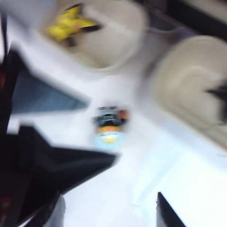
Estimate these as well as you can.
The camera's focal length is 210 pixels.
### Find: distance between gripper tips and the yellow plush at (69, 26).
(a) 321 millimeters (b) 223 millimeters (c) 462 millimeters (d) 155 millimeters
(a)

